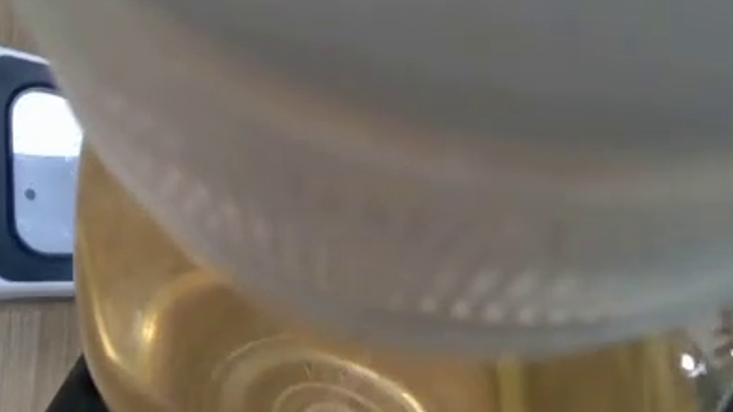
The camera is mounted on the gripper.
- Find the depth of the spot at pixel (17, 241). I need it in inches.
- That's 8 in.
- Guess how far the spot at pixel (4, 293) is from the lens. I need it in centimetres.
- 20 cm.
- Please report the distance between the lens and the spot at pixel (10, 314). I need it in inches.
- The spot at pixel (10, 314) sits about 10 in away.
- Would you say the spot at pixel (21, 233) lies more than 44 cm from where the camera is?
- no
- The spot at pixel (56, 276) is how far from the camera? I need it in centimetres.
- I'd say 22 cm.
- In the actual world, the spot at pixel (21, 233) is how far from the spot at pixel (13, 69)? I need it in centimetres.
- 6 cm or so.
